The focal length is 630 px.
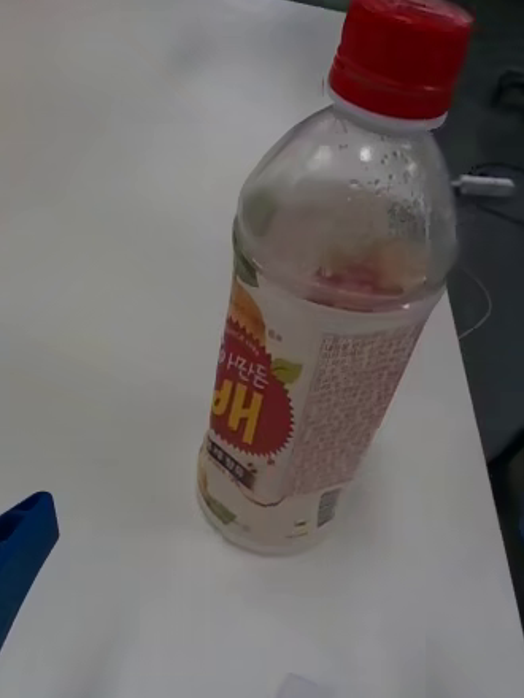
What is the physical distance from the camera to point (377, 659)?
245 mm

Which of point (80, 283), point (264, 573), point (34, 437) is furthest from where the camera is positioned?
point (80, 283)

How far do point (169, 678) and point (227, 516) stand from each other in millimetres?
61

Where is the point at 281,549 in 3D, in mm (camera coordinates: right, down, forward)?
(9, 84, 263)

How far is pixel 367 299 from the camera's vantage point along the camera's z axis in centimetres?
16.8

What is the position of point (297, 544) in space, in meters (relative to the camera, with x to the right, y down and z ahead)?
(0.015, 0.082, 0.263)

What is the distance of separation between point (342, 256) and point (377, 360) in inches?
1.59

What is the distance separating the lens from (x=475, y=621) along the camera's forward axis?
0.856 ft

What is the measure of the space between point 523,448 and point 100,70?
1.650 ft

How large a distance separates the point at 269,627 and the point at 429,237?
16.8 cm

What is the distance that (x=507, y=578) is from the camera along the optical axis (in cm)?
27.7

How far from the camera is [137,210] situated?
1.402ft

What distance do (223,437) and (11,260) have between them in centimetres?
20.7

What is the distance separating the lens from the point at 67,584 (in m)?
0.249

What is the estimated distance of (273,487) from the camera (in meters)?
0.232

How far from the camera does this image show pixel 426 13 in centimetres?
13.8

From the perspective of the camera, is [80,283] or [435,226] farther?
[80,283]

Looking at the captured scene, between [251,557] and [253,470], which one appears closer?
[253,470]

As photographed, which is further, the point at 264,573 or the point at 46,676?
the point at 264,573

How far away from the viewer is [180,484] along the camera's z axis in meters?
0.286

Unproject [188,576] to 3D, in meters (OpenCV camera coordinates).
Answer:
(-0.030, 0.092, 0.258)

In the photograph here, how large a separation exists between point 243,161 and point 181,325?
198mm

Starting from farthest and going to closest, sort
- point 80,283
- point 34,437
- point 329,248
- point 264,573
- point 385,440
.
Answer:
point 80,283, point 385,440, point 34,437, point 264,573, point 329,248
